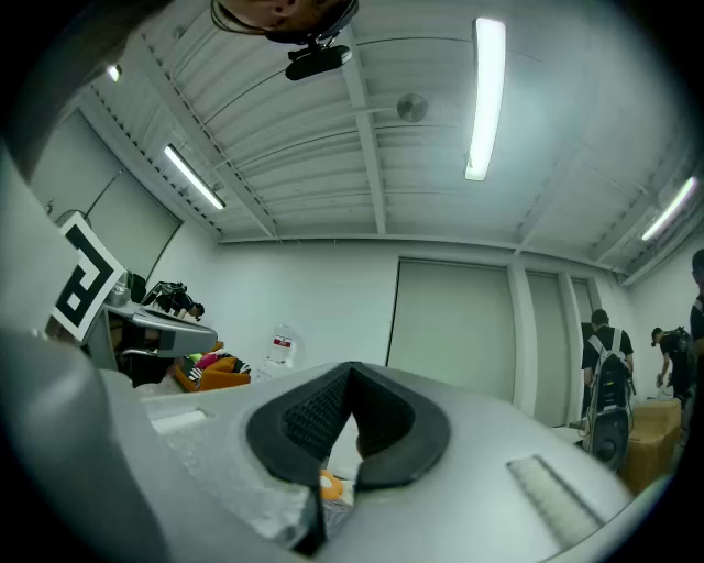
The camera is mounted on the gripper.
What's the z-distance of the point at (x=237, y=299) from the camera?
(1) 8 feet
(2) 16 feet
1
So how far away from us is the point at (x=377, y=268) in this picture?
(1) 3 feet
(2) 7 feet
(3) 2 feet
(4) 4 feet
2
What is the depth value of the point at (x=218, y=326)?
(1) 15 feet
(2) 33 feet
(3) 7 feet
3
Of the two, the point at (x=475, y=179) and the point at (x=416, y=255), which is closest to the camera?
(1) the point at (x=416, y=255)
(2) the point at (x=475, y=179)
2
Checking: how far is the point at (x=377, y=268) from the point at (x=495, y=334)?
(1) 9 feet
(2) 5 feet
2
